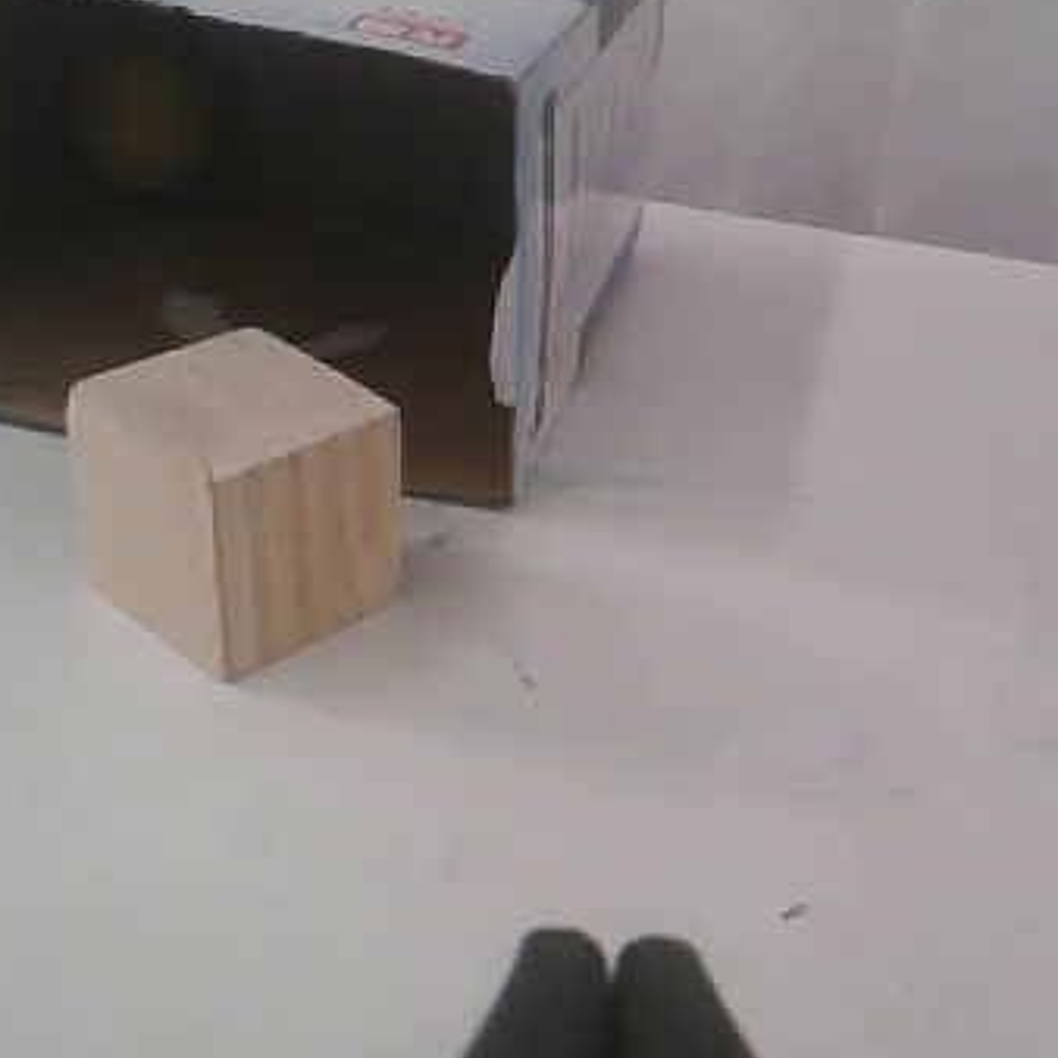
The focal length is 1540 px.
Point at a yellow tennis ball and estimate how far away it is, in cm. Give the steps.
Location: (145, 114)
Endpoints: (73, 123), (214, 123)
Apparent size = 214 - 73 = 141 px
True size ≈ 5.8 cm
Distance = focal length · true size / apparent size = 1540 · 5.8 / 141 = 63.3 cm
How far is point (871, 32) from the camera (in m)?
0.710
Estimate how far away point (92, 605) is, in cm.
41.7
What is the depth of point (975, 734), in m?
0.406
